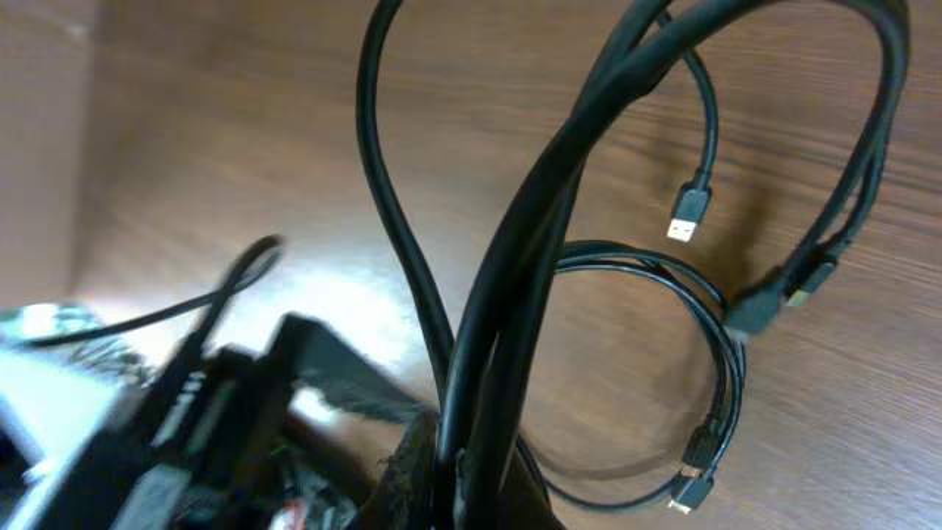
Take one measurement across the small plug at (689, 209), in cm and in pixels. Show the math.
Real size ~ 3.1 cm
Endpoints: (679, 239), (696, 189)
Size in pixels = sqrt((696 - 679)**2 + (239 - 189)**2) = 53 px
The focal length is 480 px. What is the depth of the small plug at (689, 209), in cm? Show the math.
Depth = focal length * real size / size in pixels = 480 * 3.1 / 53 = 28.1 cm
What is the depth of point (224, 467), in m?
0.16
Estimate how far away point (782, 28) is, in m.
0.26
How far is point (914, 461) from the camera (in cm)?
23.7
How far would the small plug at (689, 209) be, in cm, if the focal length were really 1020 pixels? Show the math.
Depth = focal length * real size / size in pixels = 1020 * 3.1 / 53 = 59.7 cm
